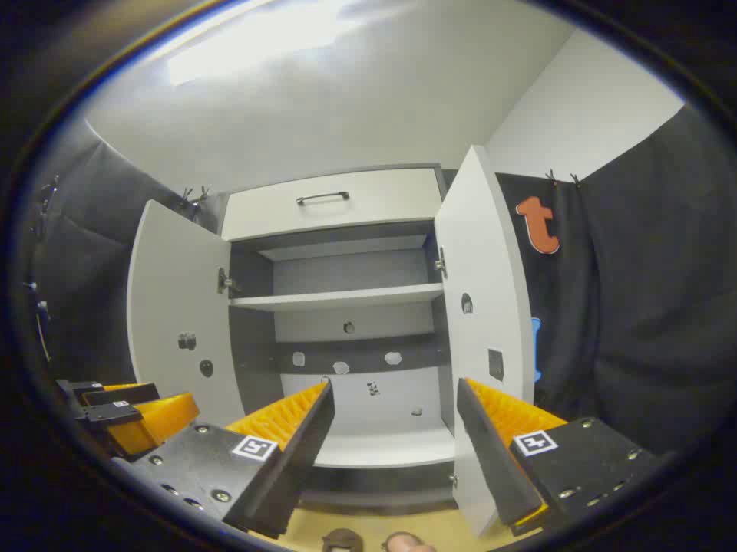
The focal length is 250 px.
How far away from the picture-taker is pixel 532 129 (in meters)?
1.026

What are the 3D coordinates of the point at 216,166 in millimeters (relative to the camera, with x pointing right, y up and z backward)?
(-1266, 1007, -1531)

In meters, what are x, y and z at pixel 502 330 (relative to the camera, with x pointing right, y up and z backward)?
(0.137, -0.064, -0.219)

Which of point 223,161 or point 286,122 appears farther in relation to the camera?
point 223,161

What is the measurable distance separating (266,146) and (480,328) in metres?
1.891

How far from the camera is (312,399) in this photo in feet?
0.387

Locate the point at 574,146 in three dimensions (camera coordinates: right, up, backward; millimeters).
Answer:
(1015, 768, -730)

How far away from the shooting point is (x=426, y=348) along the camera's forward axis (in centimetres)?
67.6

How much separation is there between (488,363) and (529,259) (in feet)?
2.082

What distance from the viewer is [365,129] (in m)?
1.480

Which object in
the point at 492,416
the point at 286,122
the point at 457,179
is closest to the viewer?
the point at 492,416

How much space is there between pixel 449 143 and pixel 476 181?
1.903m

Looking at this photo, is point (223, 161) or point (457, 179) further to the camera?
point (223, 161)

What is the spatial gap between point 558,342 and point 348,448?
2.544 ft

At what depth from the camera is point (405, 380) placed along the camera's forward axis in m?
0.660

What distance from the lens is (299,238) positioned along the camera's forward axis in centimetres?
50.6

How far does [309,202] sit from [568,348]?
0.956m

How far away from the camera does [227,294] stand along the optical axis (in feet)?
1.522

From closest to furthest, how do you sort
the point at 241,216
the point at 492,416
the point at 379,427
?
the point at 492,416 < the point at 241,216 < the point at 379,427

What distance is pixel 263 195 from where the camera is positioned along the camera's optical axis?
0.500 metres

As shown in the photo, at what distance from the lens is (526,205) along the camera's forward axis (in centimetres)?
74.5

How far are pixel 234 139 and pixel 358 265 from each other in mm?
1535

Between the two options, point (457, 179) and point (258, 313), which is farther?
point (258, 313)
